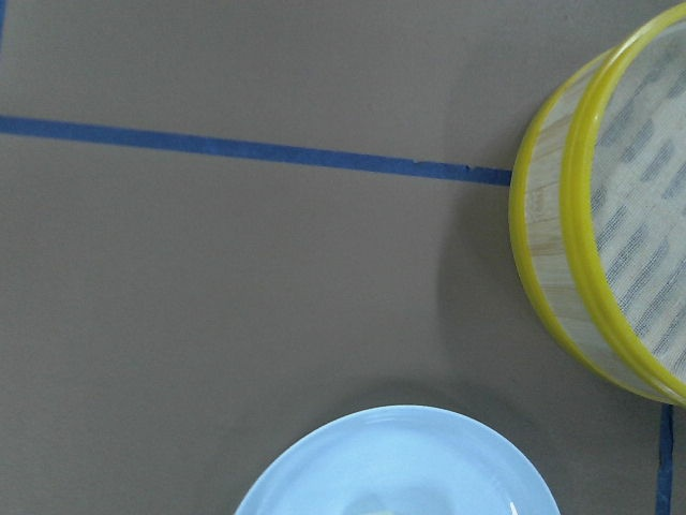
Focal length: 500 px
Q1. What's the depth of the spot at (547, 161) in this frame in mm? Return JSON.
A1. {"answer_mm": 256}

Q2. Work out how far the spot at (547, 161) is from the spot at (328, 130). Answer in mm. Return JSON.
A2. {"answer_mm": 118}

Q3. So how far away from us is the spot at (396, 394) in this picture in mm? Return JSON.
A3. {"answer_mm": 277}

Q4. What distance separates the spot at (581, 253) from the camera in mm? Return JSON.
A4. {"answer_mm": 229}

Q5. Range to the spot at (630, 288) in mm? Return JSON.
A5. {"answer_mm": 271}

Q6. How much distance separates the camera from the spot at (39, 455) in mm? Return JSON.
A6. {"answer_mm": 254}

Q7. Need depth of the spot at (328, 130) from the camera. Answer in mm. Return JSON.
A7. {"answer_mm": 281}

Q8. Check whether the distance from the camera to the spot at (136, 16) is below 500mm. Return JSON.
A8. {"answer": true}

